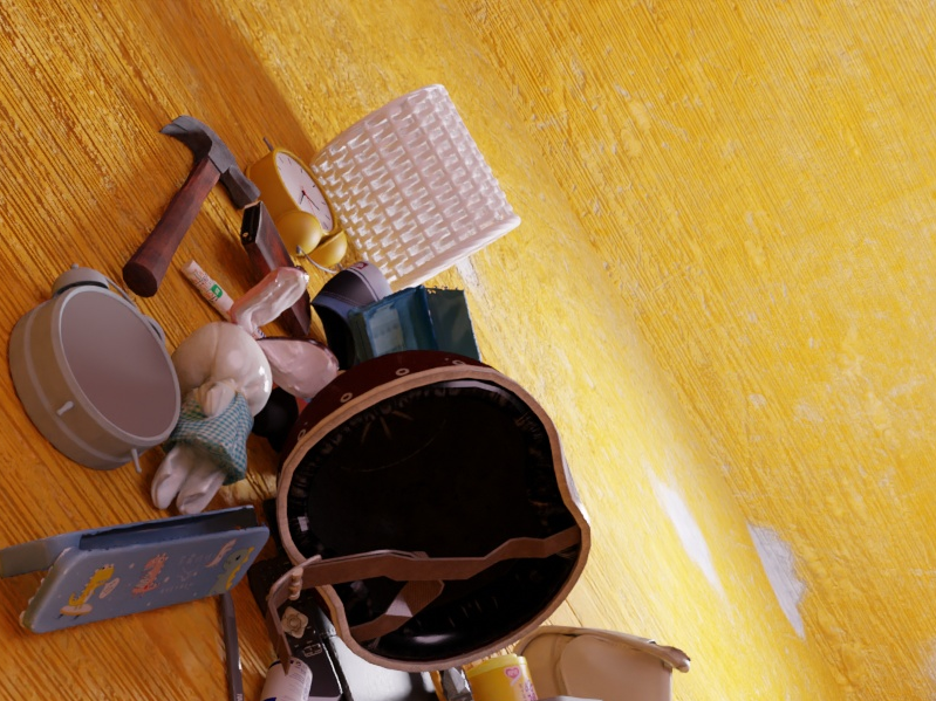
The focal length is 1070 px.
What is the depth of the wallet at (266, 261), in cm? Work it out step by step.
Opposite edges: (244, 207), (308, 337)
Real size ≈ 13.9 cm
Apparent size = √((308 - 244)² + (337 - 207)²) = 145 px
Depth = focal length × real size / apparent size = 1070 × 13.9 / 145 = 102.6 cm
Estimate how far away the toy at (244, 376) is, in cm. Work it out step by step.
Opposite edges: (300, 269), (156, 507)
Real size ≈ 21.1 cm
Apparent size = √((300 - 156)² + (507 - 269)²) = 278 px
Depth = focal length × real size / apparent size = 1070 × 21.1 / 278 = 81.2 cm
